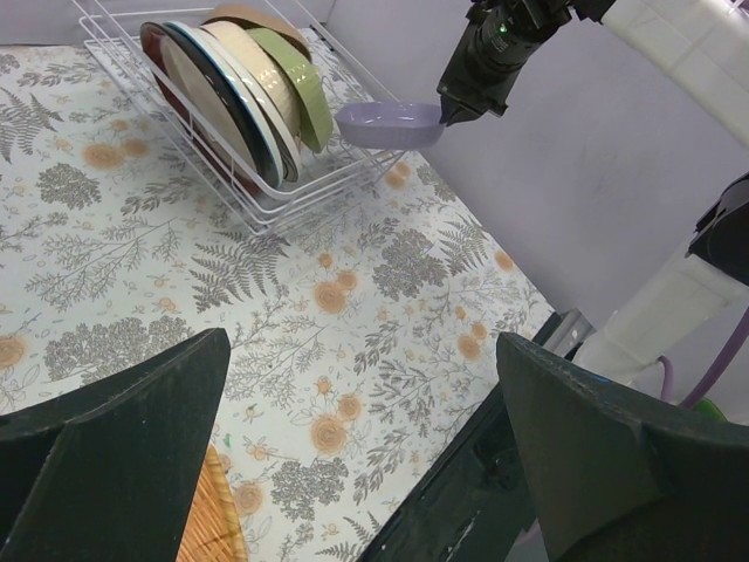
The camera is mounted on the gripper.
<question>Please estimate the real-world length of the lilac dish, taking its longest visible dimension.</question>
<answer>The estimate for the length of the lilac dish is 5 in.</answer>
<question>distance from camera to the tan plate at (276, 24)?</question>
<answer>The tan plate at (276, 24) appears at a camera distance of 20 in.</answer>
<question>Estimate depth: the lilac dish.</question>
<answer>The image puts the lilac dish at a depth of 21 in.</answer>
